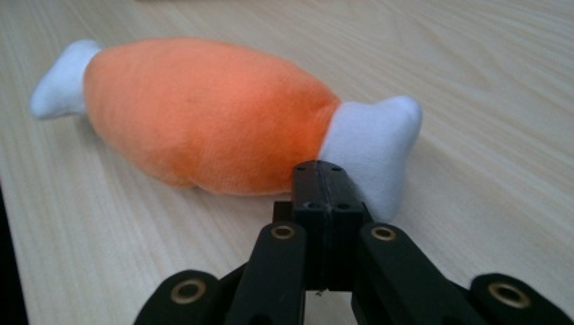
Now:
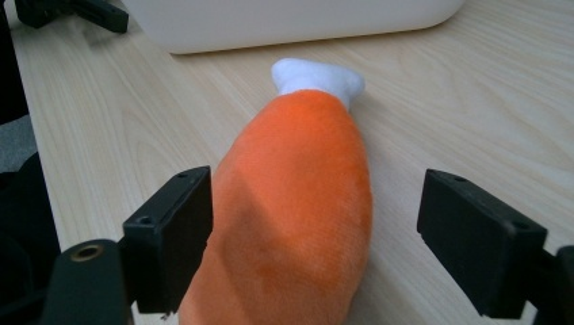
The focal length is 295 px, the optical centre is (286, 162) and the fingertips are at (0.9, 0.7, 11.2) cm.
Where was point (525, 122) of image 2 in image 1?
[453, 52]
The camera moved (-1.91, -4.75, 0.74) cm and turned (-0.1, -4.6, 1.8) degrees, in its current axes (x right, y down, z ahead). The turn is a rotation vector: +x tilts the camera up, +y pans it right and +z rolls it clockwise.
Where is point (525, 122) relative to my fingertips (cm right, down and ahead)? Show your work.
In image 1: (453, 52)
Lens distortion: small
With the camera's turn undone = (453, 52) rotated by (0.1, 4.6, -1.8) degrees = (482, 40)
Disparity in y = 40 - 122 = -82 px
Pixels from centre = 40 - 162 = -122 px
Depth = (focal length * move down - pixels from centre * move ahead) / disparity = (295 * (-4.75) - (-122) * 0.74) / (-82) = (-1401.25 - (-90.28)) / (-82) = -1310.97 / (-82) = 16.0 cm
Right of the camera = (x - centre x) * depth / focal length = (525 - 286) * 16.0 / 295 = 13.0 cm
Down from the camera = (y - centre y) * depth / focal length = (122 - 162) * 16.0 / 295 = -2.2 cm
Offset = (right, down, depth) - fingertips = (13.0, -2.2, 16.0) - (0.9, 0.7, 11.2) = (12.1, -2.9, 4.8) cm
Between the fingers? no
